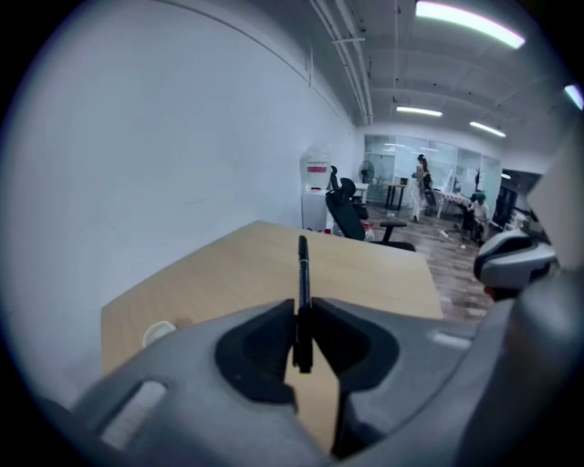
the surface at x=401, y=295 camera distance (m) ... 0.344
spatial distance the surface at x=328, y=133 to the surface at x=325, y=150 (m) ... 0.988
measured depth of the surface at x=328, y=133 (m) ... 1.820
